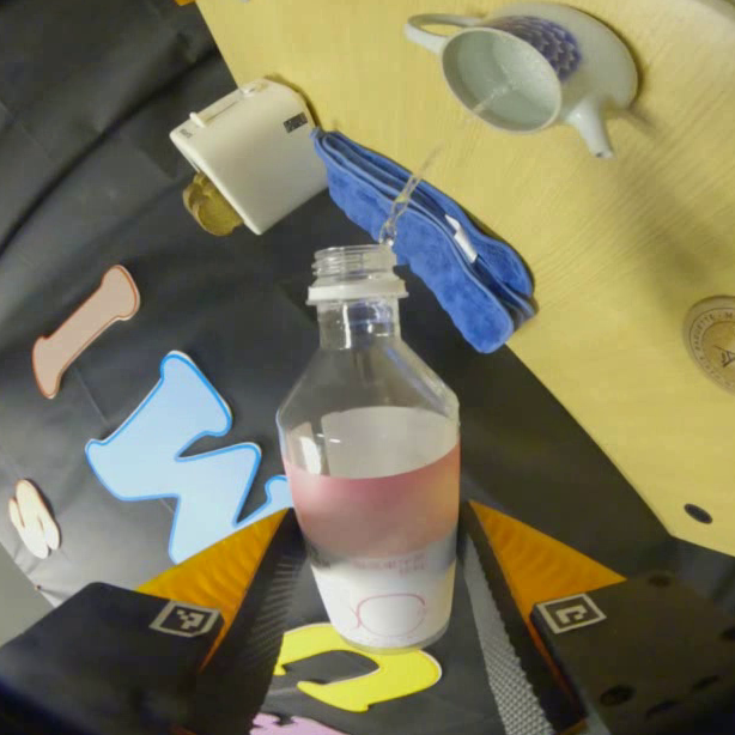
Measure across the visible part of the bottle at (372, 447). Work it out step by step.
Actual size ≈ 5.2 cm
Edges: (282, 452), (457, 444)
Size in pixels = sqrt((457 - 282)^2 + (452 - 444)^2) = 175 px
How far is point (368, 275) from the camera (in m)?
0.106
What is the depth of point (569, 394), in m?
0.464
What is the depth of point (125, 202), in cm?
53.8
